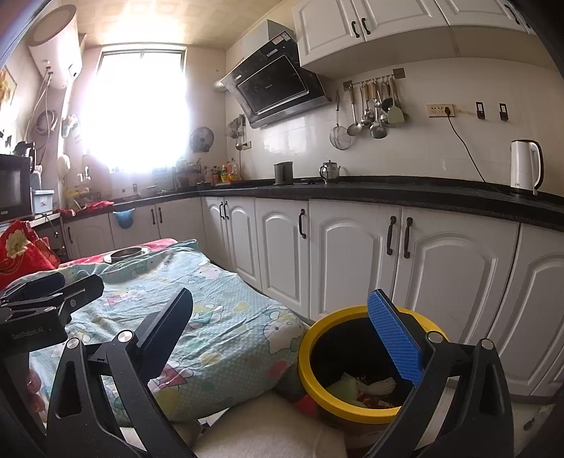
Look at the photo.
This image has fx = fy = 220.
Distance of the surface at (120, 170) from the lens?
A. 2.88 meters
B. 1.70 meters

B

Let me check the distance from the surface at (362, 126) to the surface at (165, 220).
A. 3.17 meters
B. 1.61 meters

B

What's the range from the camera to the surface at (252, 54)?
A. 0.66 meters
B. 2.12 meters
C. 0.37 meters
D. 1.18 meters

D

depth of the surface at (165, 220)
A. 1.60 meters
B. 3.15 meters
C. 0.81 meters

A

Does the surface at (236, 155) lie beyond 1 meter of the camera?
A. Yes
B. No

A

